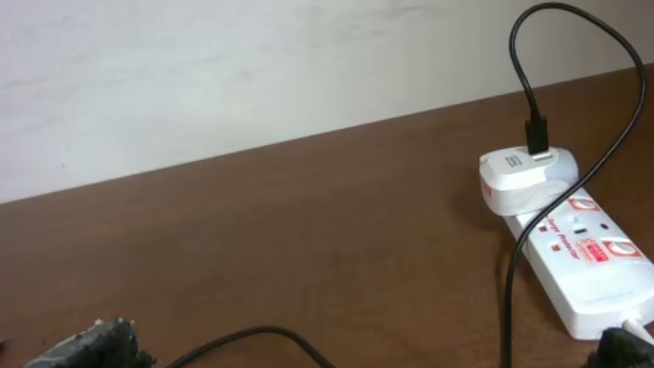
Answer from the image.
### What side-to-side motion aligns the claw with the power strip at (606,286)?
right: 5.6in

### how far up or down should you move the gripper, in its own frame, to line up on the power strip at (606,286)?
down: 4.3in

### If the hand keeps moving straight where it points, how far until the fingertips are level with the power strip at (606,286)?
6.3in

